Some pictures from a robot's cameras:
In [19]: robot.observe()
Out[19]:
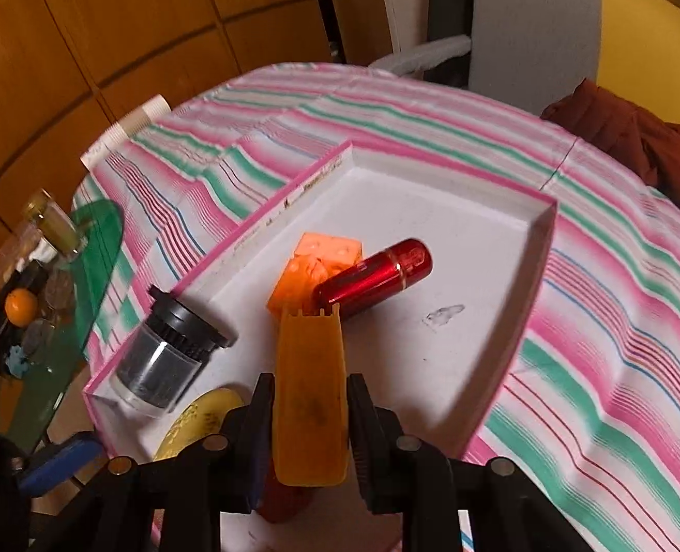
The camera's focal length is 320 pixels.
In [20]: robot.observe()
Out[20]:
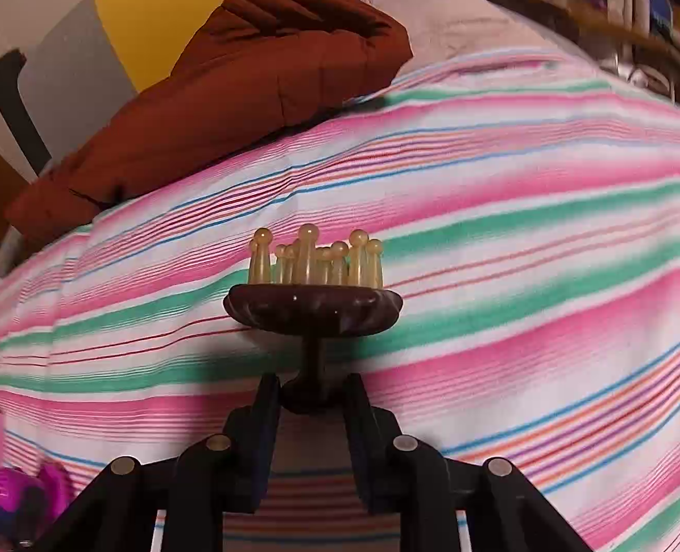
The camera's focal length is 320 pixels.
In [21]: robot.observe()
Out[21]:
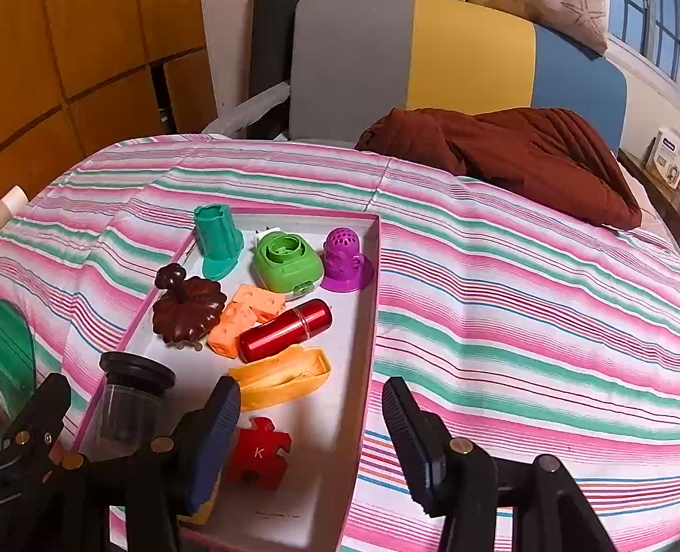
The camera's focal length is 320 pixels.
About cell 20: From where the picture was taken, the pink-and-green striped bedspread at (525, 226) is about 5.8 inches away.
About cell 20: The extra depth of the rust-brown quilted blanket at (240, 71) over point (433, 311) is 2.1 inches.
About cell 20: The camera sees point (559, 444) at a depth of 3.7 inches.
